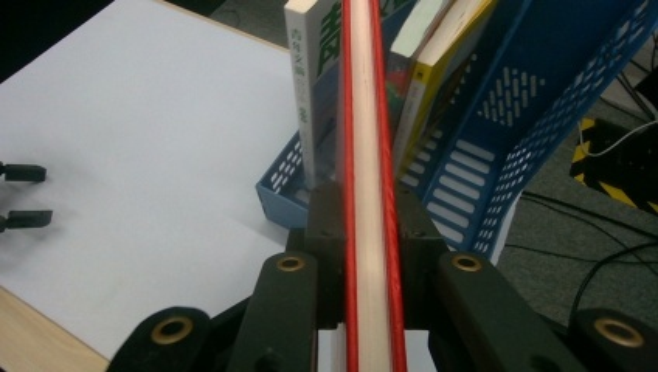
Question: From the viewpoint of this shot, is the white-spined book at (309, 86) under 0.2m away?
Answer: No

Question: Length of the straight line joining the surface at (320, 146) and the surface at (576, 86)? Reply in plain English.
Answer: The Euclidean distance from the surface at (320, 146) to the surface at (576, 86) measures 0.265m.

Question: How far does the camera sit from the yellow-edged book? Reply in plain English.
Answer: The camera is separated from the yellow-edged book by 0.300m.

